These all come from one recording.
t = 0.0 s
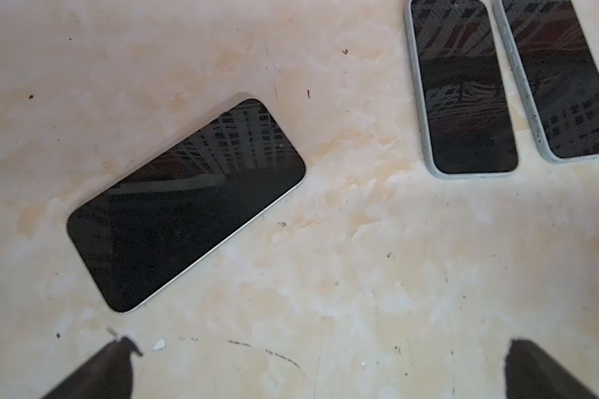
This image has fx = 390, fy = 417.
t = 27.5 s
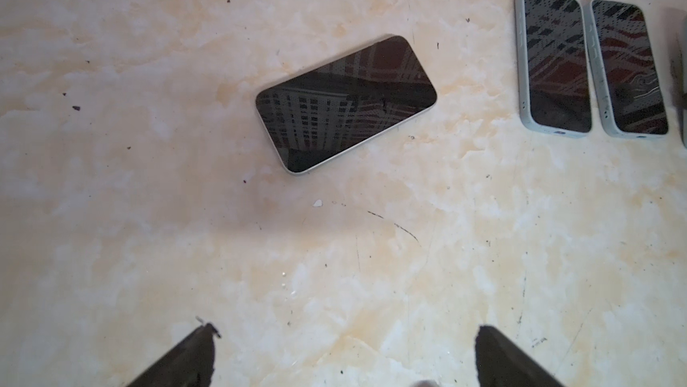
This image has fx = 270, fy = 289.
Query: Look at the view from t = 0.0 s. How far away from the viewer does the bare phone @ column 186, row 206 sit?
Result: The camera is 10.0 inches from the bare phone @ column 186, row 206.
